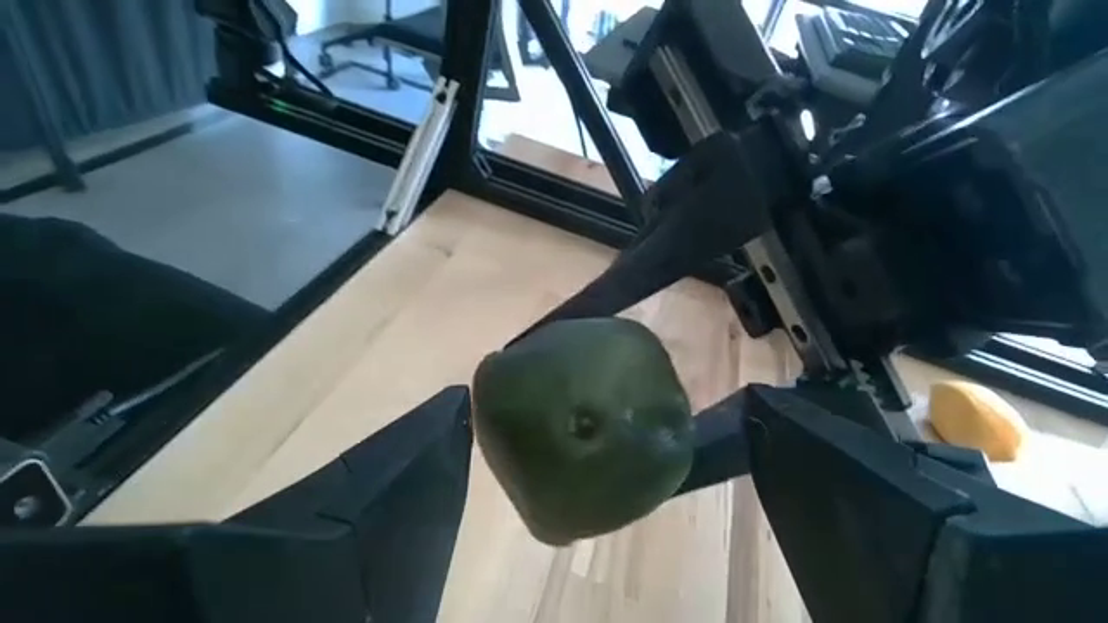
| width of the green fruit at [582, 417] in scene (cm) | 4.2 |
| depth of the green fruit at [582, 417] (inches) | 4.2 |
